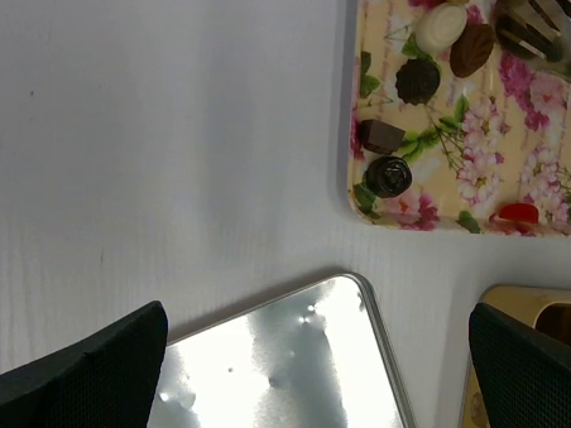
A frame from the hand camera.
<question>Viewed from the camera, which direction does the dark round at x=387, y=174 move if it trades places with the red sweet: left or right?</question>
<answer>Right.</answer>
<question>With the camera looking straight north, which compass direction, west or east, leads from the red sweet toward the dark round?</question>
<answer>West.</answer>
